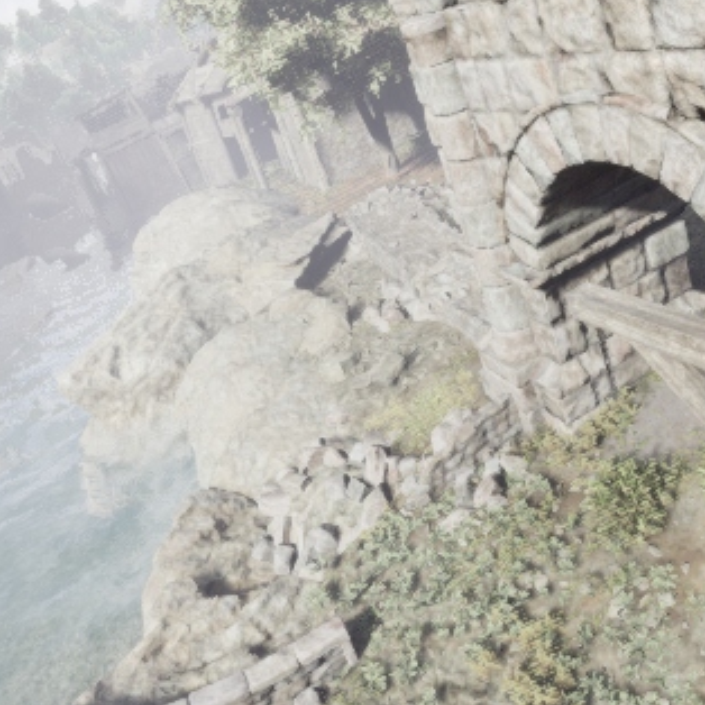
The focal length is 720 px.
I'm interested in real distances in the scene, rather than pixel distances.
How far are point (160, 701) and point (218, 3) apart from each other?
1928cm

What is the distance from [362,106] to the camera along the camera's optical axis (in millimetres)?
27002

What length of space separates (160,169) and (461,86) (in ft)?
185

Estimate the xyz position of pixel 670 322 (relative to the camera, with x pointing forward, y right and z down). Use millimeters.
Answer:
(4027, 1831, -184)

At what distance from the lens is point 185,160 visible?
6130cm

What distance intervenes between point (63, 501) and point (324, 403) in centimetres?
1055

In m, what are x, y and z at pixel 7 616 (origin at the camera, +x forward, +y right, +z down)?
(16.85, -7.60, 5.79)

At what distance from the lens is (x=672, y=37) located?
5494 mm

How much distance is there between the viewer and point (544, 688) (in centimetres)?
778

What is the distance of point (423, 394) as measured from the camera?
510 inches

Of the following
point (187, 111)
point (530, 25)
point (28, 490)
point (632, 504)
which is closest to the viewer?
point (530, 25)

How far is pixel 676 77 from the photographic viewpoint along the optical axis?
18.6 ft

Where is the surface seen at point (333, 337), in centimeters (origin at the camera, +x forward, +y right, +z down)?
(1720, -41, -41)

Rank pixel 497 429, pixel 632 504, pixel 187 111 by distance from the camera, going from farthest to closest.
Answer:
1. pixel 187 111
2. pixel 497 429
3. pixel 632 504

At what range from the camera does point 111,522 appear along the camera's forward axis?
65.6ft

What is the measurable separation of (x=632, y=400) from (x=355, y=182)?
76.2 ft

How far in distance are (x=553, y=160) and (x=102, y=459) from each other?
53.5 feet

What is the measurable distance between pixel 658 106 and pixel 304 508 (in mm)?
9196

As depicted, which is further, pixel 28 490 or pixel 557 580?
pixel 28 490

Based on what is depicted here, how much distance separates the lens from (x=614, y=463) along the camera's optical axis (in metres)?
9.50

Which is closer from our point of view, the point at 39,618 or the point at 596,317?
the point at 596,317

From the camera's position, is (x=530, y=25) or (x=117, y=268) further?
(x=117, y=268)

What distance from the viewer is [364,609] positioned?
1031 cm
